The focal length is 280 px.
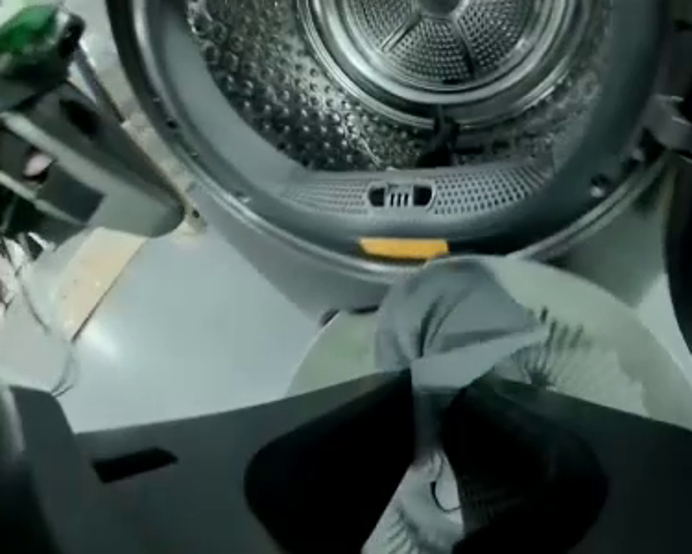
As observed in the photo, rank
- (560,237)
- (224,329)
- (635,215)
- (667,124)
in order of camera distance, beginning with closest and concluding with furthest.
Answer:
(667,124) < (635,215) < (560,237) < (224,329)

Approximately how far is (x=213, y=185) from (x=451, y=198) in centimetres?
28.4

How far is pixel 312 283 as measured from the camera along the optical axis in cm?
44.8

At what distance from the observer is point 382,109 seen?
58.7cm

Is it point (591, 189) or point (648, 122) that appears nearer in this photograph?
point (648, 122)

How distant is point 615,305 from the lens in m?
0.152

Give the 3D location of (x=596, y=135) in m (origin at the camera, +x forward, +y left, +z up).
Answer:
(0.120, -0.163, 0.094)

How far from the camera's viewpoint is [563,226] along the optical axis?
0.189 m

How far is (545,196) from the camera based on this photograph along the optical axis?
18.4 centimetres

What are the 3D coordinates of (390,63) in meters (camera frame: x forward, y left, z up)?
(0.521, -0.072, 0.479)

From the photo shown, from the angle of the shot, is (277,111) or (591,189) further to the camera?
(277,111)

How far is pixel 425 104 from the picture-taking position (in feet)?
1.772

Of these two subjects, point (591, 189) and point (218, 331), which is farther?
point (218, 331)

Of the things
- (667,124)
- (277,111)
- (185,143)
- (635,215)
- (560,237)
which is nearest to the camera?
(667,124)

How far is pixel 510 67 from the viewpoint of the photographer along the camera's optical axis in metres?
0.400

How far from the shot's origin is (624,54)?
2.87 inches

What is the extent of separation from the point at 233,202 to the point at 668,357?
1.527 ft

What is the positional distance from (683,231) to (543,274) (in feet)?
0.398

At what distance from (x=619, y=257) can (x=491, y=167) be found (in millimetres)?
156

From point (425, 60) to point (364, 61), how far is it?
0.141m

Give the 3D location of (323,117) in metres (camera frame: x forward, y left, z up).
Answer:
(0.532, 0.060, 0.323)

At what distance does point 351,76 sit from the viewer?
1.819 ft

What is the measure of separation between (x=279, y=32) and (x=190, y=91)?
13.02 inches
